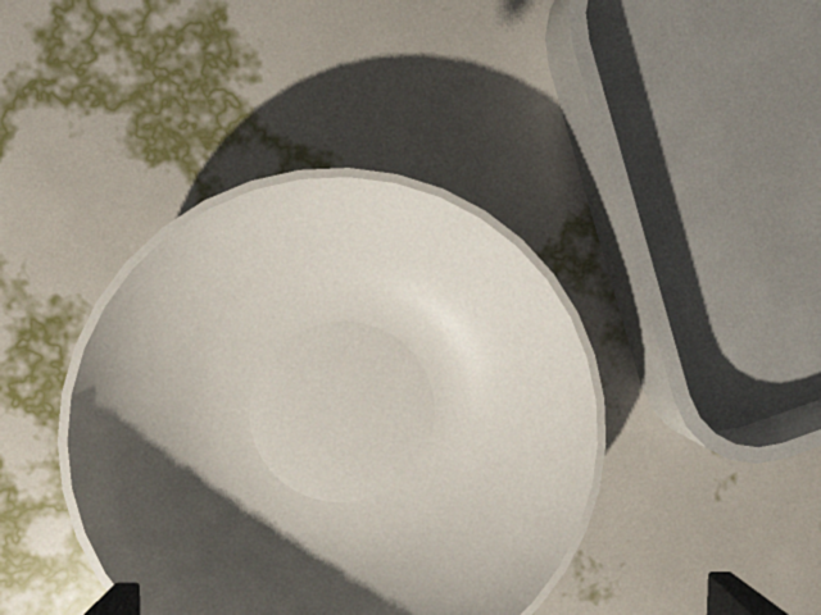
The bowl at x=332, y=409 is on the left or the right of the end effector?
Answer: Left.
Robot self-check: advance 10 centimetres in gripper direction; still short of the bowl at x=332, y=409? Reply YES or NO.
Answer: YES.
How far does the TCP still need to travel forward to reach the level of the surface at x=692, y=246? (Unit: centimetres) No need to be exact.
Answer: Around 16 centimetres.
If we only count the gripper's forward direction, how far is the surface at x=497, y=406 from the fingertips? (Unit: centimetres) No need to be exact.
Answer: Around 14 centimetres.
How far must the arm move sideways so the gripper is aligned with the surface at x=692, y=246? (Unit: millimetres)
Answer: 122 millimetres right.
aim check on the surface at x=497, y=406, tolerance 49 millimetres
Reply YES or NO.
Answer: YES.
